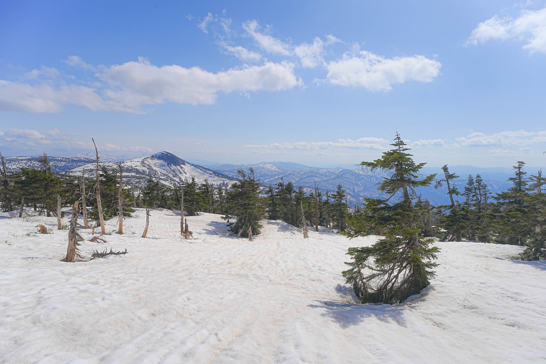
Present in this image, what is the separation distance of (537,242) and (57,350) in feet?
79.6

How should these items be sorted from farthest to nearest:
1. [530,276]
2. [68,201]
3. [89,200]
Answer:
[89,200], [68,201], [530,276]

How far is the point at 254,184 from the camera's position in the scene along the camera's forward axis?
33281 mm

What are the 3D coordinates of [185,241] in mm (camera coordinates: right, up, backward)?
(-8353, -5691, -20719)

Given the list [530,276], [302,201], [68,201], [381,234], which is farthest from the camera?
[302,201]

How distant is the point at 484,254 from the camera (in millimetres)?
16016

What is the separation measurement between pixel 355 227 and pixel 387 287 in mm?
4091

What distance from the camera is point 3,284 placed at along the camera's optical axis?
7.77 m

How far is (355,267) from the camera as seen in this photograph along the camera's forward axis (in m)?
9.62

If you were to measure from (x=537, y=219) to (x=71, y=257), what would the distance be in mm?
29252

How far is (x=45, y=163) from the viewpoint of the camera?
2888 centimetres

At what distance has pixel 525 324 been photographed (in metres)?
6.17

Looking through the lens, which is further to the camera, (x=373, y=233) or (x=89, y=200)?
(x=89, y=200)

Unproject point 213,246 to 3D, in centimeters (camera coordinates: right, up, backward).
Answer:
(-502, -550, -1838)

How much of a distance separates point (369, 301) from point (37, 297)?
12368 mm

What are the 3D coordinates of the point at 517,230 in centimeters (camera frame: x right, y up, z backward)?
(1943, -384, -1727)

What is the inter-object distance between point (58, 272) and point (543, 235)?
27.4 m

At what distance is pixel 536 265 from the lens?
1224cm

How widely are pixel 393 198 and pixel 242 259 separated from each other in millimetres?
10121

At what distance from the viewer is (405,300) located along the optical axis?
368 inches

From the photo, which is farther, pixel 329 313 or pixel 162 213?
pixel 162 213

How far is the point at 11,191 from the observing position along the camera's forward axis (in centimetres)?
2833
